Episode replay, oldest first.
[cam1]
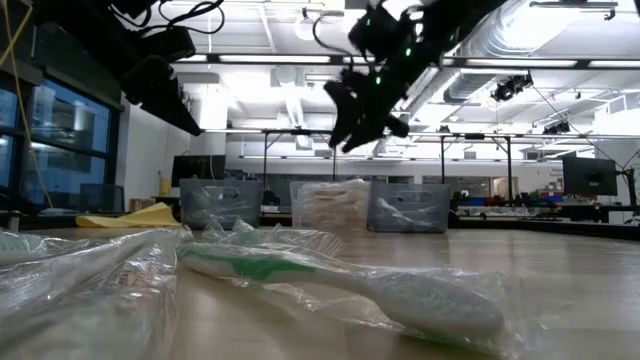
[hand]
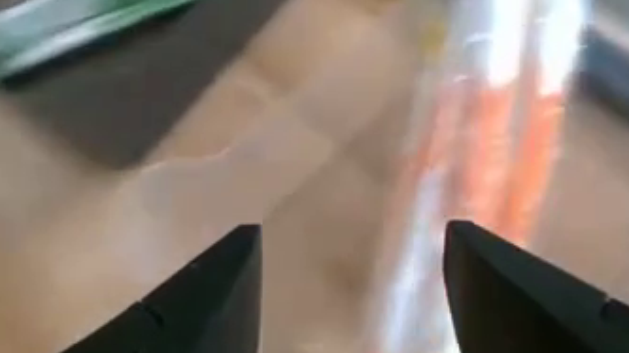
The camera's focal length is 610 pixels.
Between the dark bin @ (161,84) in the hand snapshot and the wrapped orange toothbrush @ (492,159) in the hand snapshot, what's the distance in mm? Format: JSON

{"value_mm": 177}

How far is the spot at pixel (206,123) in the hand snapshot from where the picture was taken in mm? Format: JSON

{"value_mm": 287}

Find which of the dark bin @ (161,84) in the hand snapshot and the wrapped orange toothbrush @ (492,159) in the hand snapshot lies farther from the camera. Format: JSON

{"value": "dark bin"}

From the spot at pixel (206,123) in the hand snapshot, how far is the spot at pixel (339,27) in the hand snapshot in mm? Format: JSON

{"value_mm": 81}

